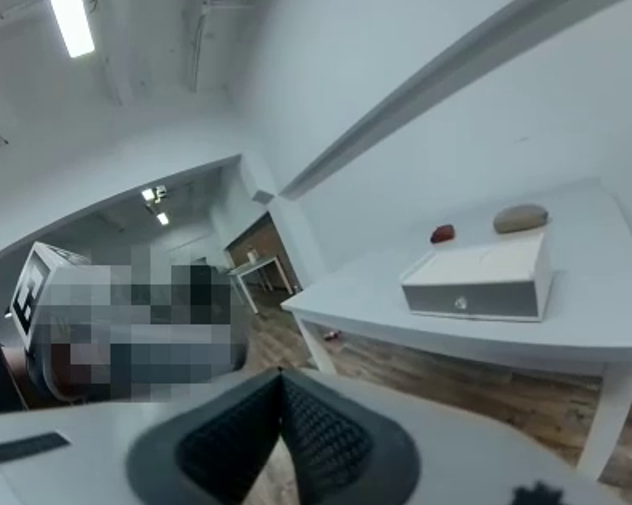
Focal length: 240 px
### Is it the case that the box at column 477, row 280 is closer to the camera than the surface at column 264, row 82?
yep

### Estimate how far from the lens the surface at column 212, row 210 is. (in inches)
197.9 in, roughly.

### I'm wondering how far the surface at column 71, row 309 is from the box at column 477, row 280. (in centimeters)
approx 47.7 cm

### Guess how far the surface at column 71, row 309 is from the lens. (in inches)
4.5 in or so.

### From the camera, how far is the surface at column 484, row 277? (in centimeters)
Its depth is about 34.4 cm.

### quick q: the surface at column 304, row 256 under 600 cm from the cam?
yep

